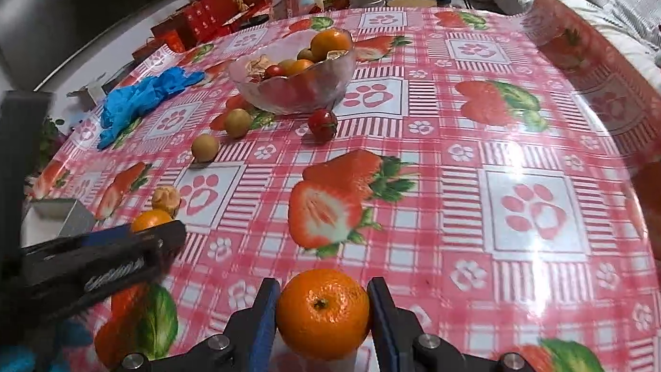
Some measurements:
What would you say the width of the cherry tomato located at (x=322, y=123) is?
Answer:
Approx. 0.9 inches
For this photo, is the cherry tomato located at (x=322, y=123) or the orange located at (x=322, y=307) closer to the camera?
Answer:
The orange
